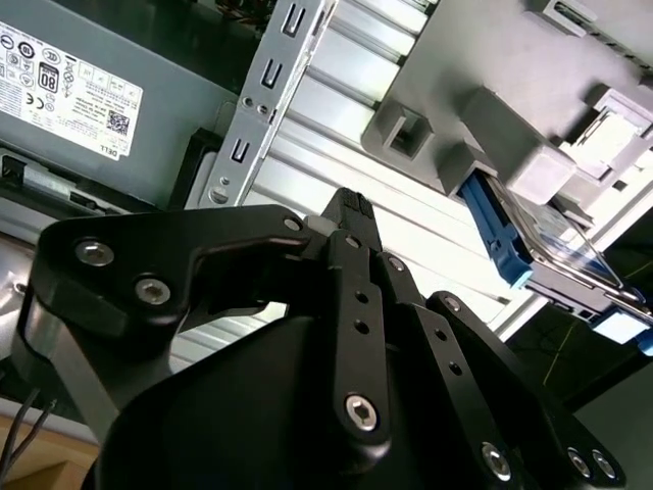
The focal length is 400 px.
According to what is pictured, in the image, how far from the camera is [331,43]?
1.034 feet

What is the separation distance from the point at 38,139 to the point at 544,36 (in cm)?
33.8

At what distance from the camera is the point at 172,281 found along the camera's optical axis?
7.6 centimetres

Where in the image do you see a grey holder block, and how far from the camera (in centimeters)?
(513,140), 23.1 centimeters

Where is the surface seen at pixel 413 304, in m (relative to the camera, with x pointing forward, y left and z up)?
(0.104, -0.023, -0.016)

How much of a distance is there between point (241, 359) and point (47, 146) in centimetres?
19.6

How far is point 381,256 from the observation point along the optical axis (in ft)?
0.415

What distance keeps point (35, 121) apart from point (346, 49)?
8.67 inches

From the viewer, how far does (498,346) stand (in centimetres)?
10.8

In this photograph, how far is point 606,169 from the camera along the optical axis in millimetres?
341

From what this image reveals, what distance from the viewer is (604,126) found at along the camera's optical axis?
1.041 ft

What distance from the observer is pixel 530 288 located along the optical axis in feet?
0.794

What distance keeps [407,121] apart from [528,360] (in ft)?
5.323

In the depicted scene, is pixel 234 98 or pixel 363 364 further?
pixel 234 98

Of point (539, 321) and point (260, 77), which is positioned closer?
point (260, 77)

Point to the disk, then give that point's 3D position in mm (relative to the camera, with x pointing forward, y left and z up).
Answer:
(556, 246), at (262, -151, -2)

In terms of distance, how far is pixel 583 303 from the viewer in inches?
9.64

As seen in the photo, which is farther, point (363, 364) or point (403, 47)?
point (403, 47)

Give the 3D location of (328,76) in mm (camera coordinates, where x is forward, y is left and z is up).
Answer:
(329, -2, 136)
